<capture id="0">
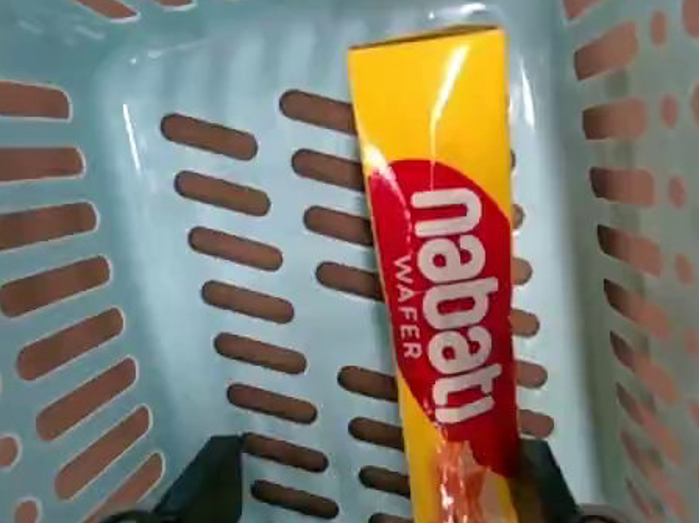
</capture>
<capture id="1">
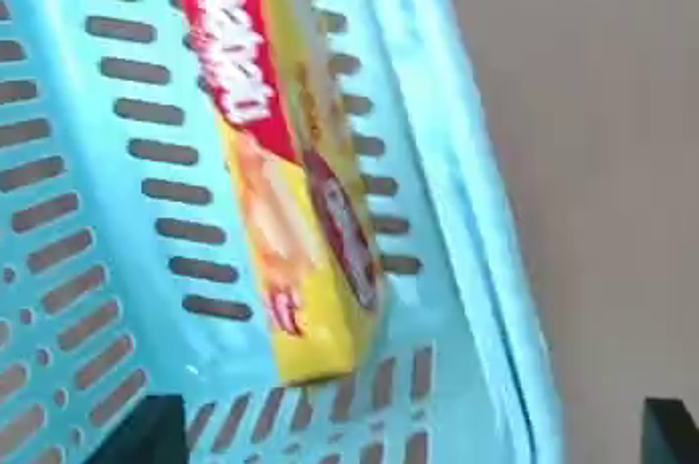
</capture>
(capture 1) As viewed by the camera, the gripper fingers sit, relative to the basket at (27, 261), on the right.
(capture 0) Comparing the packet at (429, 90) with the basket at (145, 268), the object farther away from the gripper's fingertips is the basket.
